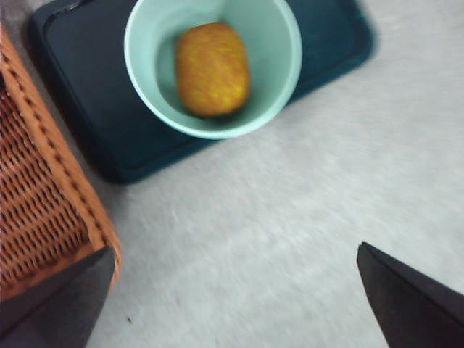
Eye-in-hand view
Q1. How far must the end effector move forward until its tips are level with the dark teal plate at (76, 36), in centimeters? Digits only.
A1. 19.6

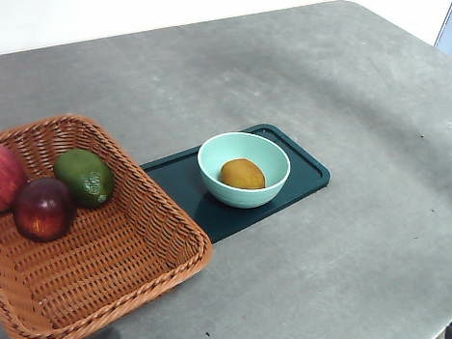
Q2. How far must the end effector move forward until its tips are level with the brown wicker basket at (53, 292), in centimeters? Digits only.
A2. 29.1

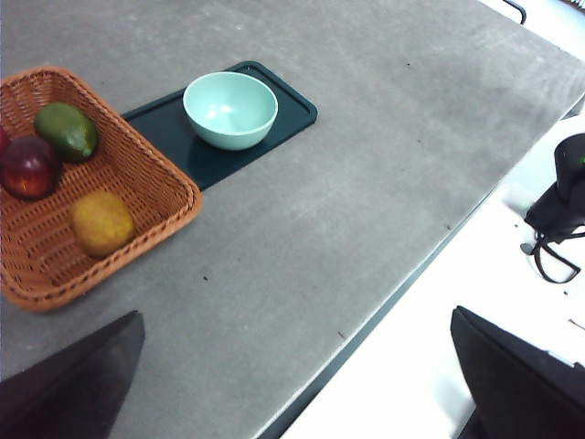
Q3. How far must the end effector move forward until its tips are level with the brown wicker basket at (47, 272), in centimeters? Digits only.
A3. 26.8

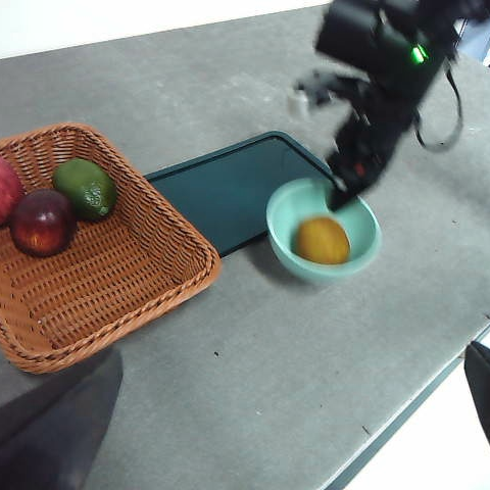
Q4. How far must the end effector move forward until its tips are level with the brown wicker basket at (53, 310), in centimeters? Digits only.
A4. 29.2

